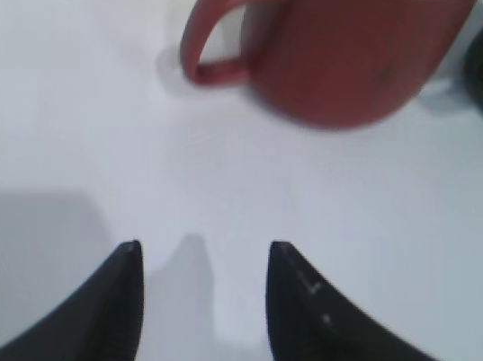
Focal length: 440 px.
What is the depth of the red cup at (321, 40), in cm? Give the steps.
Physical size: about 10.3 cm
Opposite edges: (182, 40), (452, 40)
Size in the image = 452 - 182 = 270 px
Distance = focal length * physical size / size in the image = 440 * 10.3 / 270 = 16.8 cm
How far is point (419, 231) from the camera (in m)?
0.185
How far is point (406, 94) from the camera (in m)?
0.180
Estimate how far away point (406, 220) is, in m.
0.187
